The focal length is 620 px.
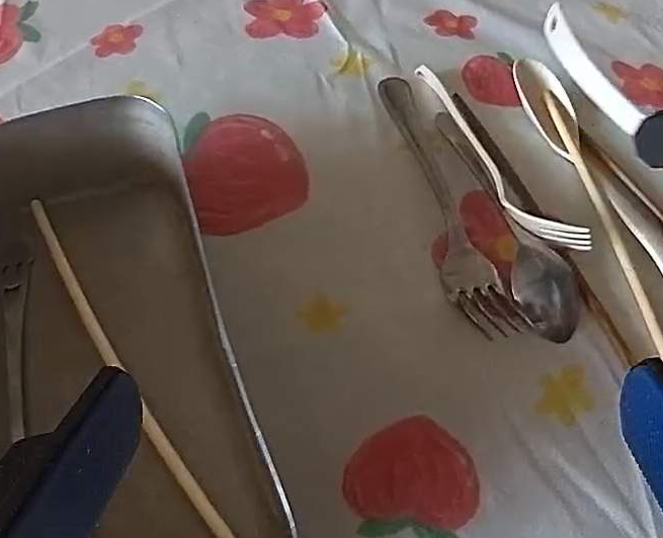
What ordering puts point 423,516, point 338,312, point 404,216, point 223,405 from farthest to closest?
point 404,216, point 338,312, point 223,405, point 423,516

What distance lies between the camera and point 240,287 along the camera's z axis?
0.263 meters

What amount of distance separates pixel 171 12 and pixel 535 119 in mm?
241

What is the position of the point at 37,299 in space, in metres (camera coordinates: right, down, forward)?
(-0.129, 0.016, 0.252)

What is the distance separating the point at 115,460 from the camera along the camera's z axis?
0.106 m

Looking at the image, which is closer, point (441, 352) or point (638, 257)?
point (441, 352)

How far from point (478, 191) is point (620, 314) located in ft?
0.301

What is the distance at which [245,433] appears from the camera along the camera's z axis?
0.228 meters

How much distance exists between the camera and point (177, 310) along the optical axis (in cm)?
25.5

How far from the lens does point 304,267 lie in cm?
27.0

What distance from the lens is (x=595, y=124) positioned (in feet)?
1.079

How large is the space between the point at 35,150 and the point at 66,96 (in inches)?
3.45

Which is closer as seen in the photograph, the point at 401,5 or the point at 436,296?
the point at 436,296

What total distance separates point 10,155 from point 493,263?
0.224 metres

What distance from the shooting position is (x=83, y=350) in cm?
24.2

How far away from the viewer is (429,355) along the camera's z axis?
248 millimetres

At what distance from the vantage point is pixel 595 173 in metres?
0.303

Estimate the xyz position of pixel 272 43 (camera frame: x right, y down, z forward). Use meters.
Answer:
(-0.037, -0.135, 0.358)

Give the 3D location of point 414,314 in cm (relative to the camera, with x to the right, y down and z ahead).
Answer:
(3.4, 1.9, 25.8)

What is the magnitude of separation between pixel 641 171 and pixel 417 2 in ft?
0.622

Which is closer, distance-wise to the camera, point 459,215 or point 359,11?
point 459,215

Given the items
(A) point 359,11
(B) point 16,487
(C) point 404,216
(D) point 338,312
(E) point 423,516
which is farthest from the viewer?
(A) point 359,11

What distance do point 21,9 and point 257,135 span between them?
0.227 metres
